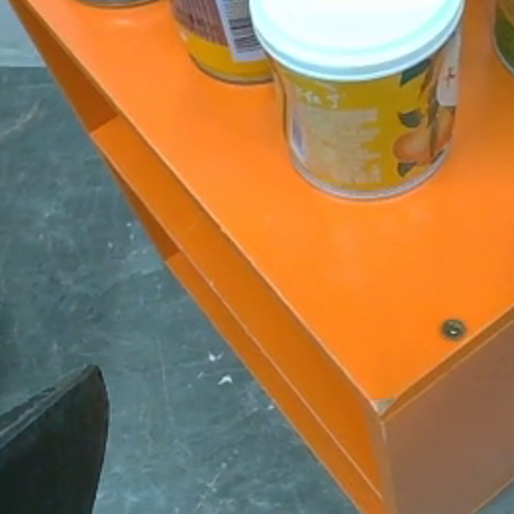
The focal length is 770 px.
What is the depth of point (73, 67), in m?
0.48
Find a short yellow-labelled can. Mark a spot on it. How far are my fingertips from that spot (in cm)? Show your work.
Where the fingertips would meet: pixel (313, 393), depth ≈ 14.9 cm
Short yellow-labelled can: pixel (365, 50), depth ≈ 22.3 cm
Forward = object depth - fingertip depth = 22.3 - 14.9 = 7.4 cm
Right of the fingertips ≈ 1.4 cm
Down from the fingertips ≈ -9.1 cm
Total distance = sqrt(forward^2 + right^2 + down^2) = sqrt(7.4^2 + 1.4^2 + (-9.1)^2) = 11.8 cm
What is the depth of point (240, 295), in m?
0.45
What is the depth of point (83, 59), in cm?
33.9
